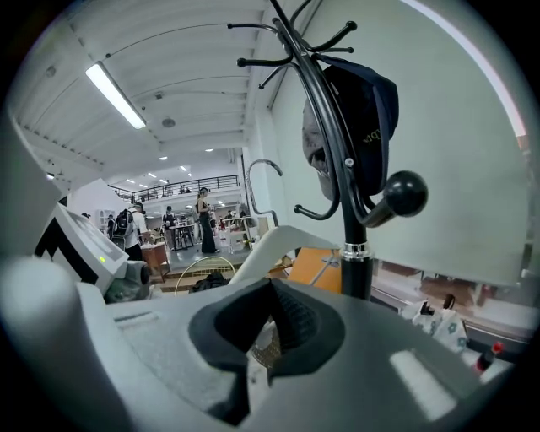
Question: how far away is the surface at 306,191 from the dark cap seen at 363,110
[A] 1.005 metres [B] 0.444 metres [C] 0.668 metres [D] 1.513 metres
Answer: [A]

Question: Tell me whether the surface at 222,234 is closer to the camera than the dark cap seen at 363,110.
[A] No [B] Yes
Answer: [A]

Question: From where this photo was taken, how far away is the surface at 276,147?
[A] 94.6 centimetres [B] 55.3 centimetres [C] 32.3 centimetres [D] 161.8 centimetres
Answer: [D]

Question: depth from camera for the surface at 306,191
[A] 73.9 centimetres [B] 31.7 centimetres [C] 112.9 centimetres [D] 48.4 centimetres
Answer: [C]

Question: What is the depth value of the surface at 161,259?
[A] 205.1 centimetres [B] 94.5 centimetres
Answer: [A]

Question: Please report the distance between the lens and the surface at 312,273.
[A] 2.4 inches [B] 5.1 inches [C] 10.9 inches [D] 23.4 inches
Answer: [D]

